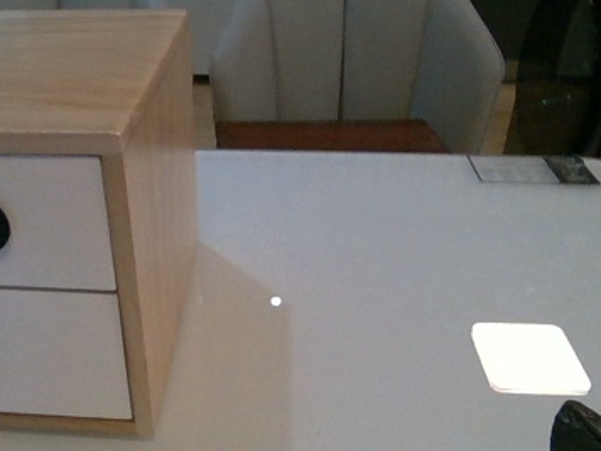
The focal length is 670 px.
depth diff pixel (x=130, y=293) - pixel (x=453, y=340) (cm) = -19.6
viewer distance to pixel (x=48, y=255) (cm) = 35.1
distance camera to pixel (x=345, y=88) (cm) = 125.5
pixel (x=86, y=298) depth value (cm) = 36.6
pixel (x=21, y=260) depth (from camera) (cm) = 35.2
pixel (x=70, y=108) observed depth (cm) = 34.5
